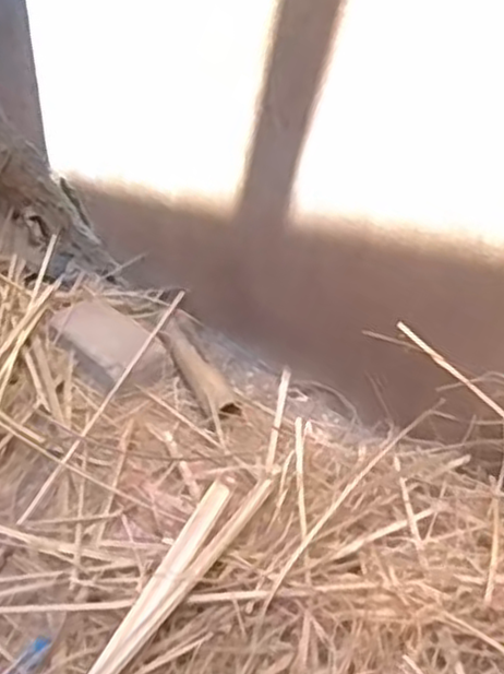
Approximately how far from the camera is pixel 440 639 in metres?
0.868

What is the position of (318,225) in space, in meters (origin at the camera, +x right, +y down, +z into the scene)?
(0.089, -0.150, 1.053)

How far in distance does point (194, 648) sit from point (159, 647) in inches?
1.56

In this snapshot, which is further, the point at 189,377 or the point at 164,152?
the point at 164,152

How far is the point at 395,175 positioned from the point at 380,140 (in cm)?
4.6

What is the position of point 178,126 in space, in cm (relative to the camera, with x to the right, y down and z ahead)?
(-14.5, -41.6, 152.5)

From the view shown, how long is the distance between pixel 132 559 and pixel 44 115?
2.571ft

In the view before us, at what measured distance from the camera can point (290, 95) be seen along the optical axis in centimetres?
96.0

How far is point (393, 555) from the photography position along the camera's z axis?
0.951m

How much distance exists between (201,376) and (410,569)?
46.2 centimetres

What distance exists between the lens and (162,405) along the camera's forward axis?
124.5 centimetres

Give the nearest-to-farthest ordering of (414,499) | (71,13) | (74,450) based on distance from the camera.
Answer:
(414,499), (74,450), (71,13)

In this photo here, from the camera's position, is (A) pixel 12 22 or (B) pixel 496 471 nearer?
(B) pixel 496 471

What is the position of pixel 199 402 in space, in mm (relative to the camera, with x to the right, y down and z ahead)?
(-83, 102, 1236)

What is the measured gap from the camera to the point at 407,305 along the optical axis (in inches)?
40.87

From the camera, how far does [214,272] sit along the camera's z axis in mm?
1290

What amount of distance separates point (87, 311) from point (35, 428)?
0.255m

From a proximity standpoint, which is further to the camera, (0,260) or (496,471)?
(0,260)

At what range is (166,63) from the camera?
144.4cm

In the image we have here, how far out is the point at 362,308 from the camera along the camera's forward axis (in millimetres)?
1095

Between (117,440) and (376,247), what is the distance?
1.591ft

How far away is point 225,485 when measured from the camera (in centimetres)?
98.7

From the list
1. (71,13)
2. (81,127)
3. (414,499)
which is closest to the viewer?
(414,499)
